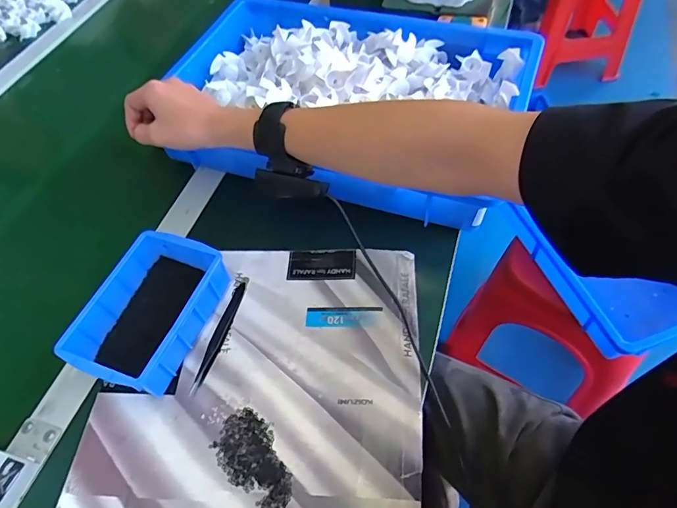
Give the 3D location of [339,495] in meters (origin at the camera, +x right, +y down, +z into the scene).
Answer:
(0.001, 0.192, 0.361)

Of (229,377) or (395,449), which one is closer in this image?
(395,449)

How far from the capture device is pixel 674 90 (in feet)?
6.365

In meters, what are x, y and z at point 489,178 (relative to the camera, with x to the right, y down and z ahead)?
(0.107, -0.053, 0.321)

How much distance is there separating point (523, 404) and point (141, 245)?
0.490 m

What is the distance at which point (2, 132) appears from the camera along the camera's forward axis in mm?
1150

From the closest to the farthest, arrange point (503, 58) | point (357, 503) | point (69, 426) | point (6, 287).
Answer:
1. point (357, 503)
2. point (69, 426)
3. point (503, 58)
4. point (6, 287)

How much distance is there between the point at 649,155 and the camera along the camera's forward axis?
0.245m

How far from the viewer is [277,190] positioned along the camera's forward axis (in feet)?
1.467

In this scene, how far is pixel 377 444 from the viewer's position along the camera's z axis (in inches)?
14.88

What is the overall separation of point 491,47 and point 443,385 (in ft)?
1.466

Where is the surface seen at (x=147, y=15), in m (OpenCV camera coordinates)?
(-0.606, -0.755, 1.435)

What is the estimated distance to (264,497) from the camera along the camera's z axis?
0.364 m

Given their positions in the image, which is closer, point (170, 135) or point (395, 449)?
point (395, 449)

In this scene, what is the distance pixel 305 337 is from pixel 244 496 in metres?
0.143

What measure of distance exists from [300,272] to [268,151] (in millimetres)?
132

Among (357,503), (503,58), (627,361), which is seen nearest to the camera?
(357,503)

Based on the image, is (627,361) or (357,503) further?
(627,361)

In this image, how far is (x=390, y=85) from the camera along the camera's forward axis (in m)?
0.557

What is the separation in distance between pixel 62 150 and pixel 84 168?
0.076m

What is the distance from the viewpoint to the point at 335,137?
38.4cm

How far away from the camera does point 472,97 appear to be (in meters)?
0.558

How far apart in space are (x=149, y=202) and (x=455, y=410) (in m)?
1.283
